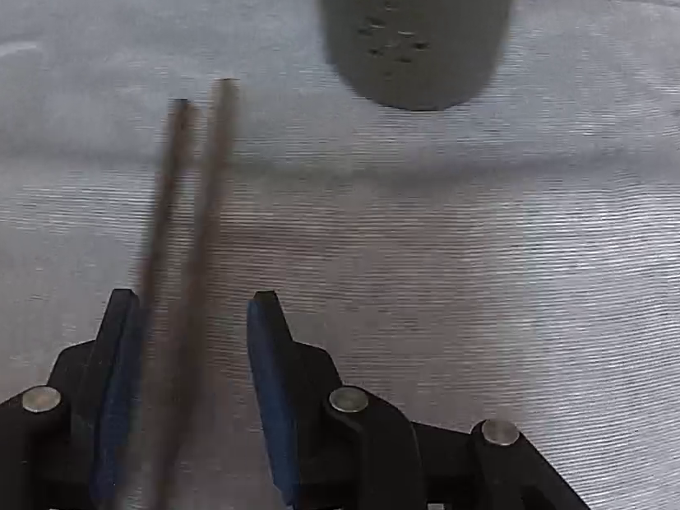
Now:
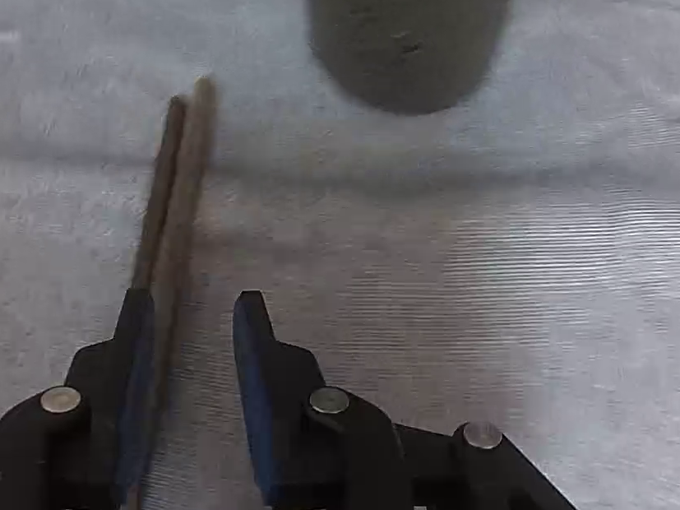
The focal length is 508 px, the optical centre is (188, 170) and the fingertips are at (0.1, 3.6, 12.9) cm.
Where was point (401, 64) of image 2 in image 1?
[412, 61]
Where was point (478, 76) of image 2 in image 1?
[488, 73]
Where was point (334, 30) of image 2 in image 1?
[346, 30]
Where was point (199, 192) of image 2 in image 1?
[216, 191]
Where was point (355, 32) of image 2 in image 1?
[366, 31]
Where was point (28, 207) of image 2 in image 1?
[53, 209]
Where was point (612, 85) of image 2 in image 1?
[617, 78]
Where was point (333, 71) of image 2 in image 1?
[347, 71]
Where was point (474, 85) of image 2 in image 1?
[484, 82]
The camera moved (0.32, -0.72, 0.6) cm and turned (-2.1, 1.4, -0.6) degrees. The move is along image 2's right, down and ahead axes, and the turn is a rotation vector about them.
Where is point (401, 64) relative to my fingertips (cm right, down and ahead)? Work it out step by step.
Match in image 1: (412, 61)
Lens distortion: too large to triangulate
Estimated depth ≈ 14.1 cm
Right of the camera ≈ 6.4 cm
Down from the camera ≈ -3.2 cm
From the fingertips = (right, down, depth) − fingertips = (6.4, -3.2, 14.1) − (0.1, 3.6, 12.9) = (6.3, -6.8, 1.2) cm
Between the fingers? no
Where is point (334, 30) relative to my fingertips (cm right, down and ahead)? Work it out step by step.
Match in image 1: (346, 30)
Lens distortion: small
Without the rotation = (346, 30) rotated by (2.1, -1.4, 0.6) degrees = (336, 12)
Disparity in y = 12 − 30 = -18 px
Pixels from centre = 12 − 170 = -158 px
Depth = (focal length × move down − pixels from centre × move ahead) / disparity = (508 × (-0.72) − (-158) × 0.6) / (-18) = (-365.76 − (-94.8)) / (-18) = -270.96 / (-18) = 15.1 cm
Right of the camera ≈ 4.6 cm
Down from the camera ≈ -4.4 cm
From the fingertips = (right, down, depth) − fingertips = (4.6, -4.4, 15.1) − (0.1, 3.6, 12.9) = (4.5, -8.0, 2.2) cm
Between the fingers? no
